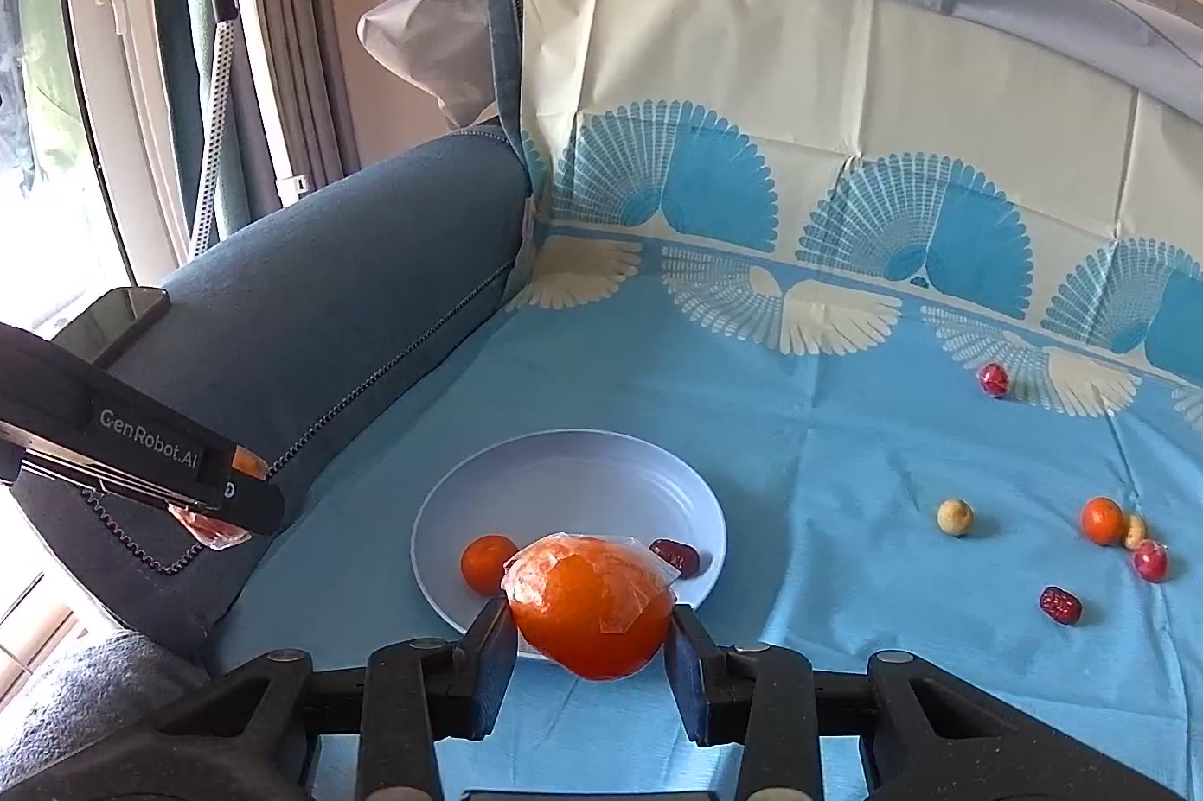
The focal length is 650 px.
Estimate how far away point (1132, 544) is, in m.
0.374
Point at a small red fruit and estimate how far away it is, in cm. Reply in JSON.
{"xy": [993, 375], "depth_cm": 51.8}
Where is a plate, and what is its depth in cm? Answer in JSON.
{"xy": [570, 480], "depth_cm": 46.4}
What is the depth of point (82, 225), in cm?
84.9
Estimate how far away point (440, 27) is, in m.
0.667
